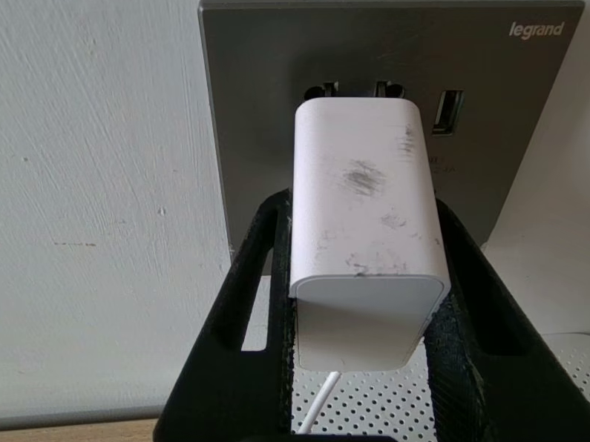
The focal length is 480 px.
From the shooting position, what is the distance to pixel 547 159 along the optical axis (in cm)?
15.3

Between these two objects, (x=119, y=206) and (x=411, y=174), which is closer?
(x=411, y=174)

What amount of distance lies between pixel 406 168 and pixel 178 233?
9.7 centimetres

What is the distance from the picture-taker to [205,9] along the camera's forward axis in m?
0.103

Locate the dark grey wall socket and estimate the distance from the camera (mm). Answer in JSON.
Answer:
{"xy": [504, 141], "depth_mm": 131}

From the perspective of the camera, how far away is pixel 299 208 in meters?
0.086

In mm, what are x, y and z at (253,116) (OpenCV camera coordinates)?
(-10, -26, 121)

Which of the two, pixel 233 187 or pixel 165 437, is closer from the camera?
pixel 165 437

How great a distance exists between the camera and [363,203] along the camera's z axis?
0.084 metres

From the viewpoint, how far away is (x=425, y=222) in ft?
0.270

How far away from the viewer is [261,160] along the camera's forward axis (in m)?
0.130

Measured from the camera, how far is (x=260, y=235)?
10.7 cm

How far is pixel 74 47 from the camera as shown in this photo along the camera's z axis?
119 millimetres

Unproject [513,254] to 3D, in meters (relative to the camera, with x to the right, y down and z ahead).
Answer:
(0.086, 0.013, 0.187)

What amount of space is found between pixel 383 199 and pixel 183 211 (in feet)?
0.291

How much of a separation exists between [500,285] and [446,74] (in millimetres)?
55

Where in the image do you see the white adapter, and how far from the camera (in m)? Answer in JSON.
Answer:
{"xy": [366, 170], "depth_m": 0.088}

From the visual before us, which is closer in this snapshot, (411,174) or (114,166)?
(411,174)

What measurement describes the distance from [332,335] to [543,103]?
84 millimetres
